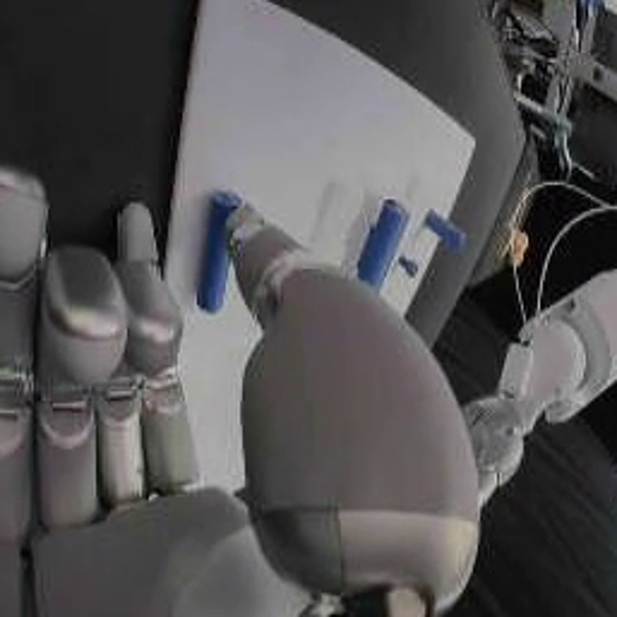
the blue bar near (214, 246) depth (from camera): 15.0 cm.
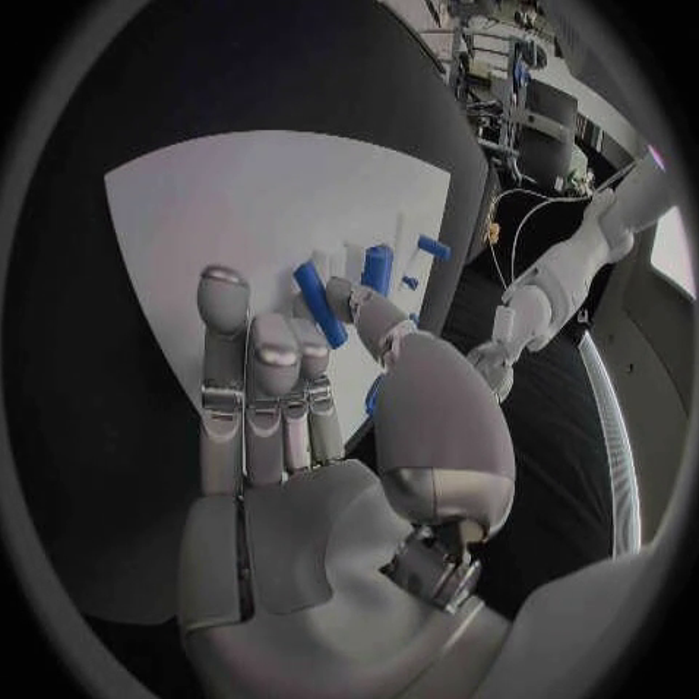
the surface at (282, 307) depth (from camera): 13.8 cm.
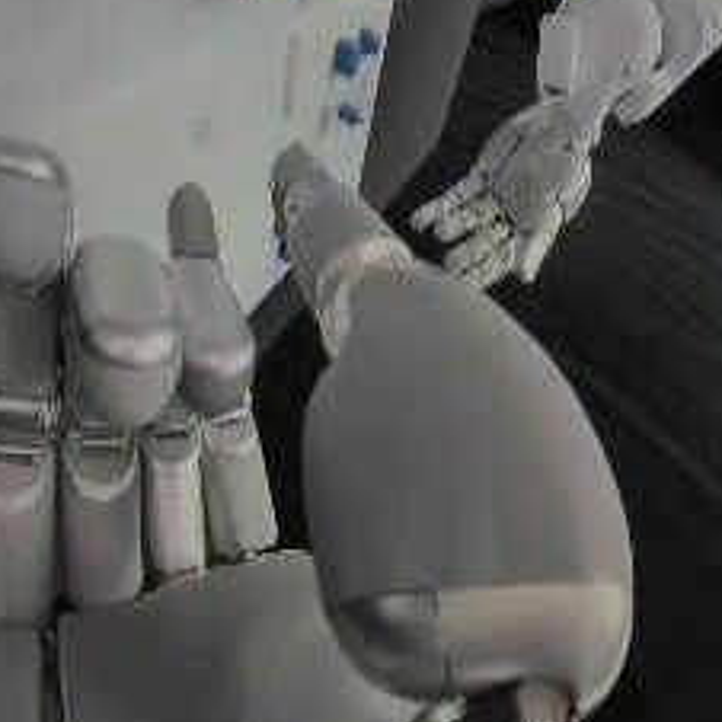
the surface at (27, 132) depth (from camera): 12.1 cm.
